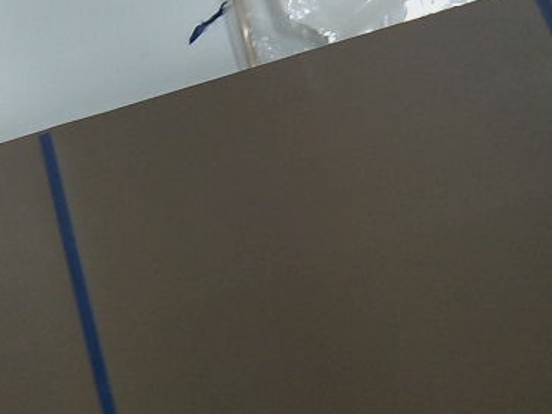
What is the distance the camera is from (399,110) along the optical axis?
0.519 meters

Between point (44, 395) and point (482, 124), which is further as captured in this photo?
point (482, 124)

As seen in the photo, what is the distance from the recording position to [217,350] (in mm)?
479

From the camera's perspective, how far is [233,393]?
471 millimetres

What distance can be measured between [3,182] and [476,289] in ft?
1.163

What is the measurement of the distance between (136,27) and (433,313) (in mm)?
392

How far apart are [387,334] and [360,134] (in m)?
0.147

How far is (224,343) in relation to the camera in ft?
1.575

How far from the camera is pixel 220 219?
1.654 feet

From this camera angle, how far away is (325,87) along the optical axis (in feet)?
1.732

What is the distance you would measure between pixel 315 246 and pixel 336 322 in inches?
2.19

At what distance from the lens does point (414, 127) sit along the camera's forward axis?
0.515 meters

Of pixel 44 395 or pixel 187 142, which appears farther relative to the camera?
pixel 187 142

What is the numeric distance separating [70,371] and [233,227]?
0.153 meters

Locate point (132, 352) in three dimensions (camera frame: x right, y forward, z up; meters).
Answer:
(-0.101, 0.482, -0.102)

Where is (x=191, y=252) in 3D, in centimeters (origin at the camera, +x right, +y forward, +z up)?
(-6.1, 49.9, -3.3)

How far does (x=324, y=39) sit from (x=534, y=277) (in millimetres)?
295

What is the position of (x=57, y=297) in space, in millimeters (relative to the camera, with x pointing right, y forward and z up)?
(-158, 495, -65)

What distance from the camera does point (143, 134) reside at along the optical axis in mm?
524

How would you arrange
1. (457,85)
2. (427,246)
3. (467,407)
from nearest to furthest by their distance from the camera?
(467,407) → (427,246) → (457,85)

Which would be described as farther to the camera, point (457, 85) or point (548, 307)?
point (457, 85)

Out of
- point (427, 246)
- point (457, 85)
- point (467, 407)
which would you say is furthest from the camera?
point (457, 85)

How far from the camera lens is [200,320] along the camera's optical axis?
485 mm
